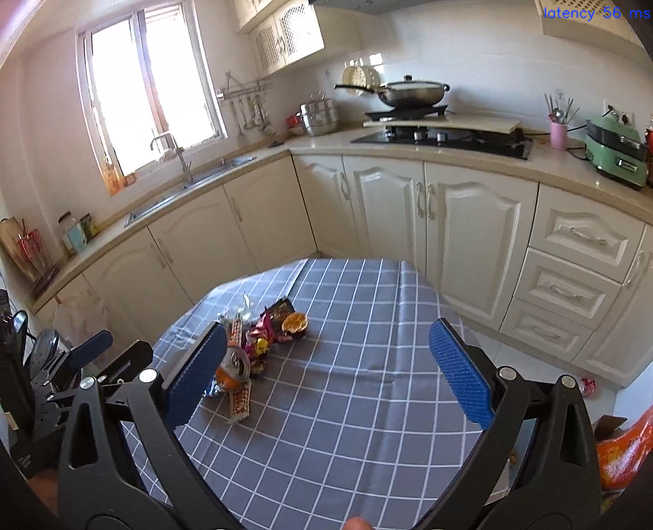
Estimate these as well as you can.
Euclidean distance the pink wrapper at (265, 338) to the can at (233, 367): 5.9 centimeters
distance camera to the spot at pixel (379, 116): 97.9 centimeters
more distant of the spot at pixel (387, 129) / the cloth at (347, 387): The spot at pixel (387, 129)
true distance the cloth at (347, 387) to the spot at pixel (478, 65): 135.8 centimeters
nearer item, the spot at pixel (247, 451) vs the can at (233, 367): The spot at pixel (247, 451)
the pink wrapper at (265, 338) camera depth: 30.7 centimeters
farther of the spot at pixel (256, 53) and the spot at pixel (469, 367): The spot at pixel (256, 53)
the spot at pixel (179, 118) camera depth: 139.0 centimeters
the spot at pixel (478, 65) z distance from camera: 78.4 centimeters
